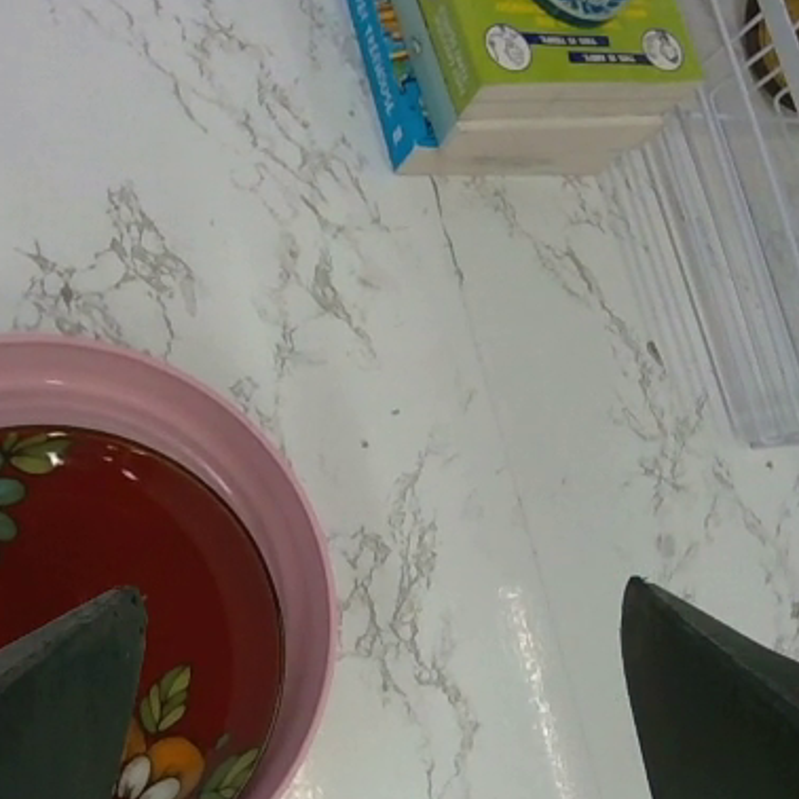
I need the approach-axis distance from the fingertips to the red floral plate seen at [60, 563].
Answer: 9.0 cm
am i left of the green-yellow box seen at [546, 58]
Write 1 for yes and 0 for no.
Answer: 1
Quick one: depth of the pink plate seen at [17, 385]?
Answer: 29.5 cm
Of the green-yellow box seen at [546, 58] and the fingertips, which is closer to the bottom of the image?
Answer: the fingertips
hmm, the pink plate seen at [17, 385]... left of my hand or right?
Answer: left
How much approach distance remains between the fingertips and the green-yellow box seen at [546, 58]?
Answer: 30.3 cm
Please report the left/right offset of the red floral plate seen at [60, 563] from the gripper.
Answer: left: 11.4 cm
